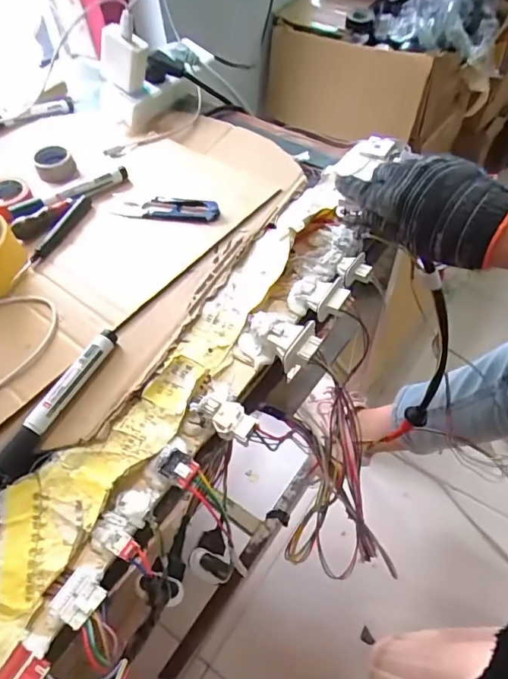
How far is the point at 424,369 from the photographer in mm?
1200

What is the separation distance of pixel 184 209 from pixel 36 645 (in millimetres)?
386

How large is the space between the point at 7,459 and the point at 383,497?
92.7cm

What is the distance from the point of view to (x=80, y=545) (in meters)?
0.312

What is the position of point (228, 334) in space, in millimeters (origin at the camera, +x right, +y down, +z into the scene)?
(-22, -3, 405)

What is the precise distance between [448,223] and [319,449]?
0.272m

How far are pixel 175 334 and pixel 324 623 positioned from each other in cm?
82.7

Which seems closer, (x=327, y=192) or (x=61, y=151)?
(x=327, y=192)

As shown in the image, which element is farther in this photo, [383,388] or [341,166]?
[383,388]

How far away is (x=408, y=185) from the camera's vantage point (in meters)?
0.387

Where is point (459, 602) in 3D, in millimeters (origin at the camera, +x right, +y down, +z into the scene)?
(407, 520, 927)

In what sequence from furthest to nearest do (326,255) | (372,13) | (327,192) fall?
(372,13) > (327,192) > (326,255)

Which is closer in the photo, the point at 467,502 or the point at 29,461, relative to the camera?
the point at 29,461

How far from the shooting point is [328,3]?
4.068 feet

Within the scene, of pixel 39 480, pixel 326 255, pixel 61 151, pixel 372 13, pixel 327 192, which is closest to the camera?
pixel 39 480

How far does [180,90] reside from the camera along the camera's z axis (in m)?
0.656

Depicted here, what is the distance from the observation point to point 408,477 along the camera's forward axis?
44.03 inches

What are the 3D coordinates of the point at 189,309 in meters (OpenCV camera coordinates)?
(-0.056, -0.026, 0.417)

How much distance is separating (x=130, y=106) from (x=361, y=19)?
0.739 meters

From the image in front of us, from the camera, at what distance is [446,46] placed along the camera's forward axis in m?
1.120

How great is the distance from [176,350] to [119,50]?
0.378 meters

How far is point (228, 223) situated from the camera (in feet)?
1.557

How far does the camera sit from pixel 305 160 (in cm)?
57.2
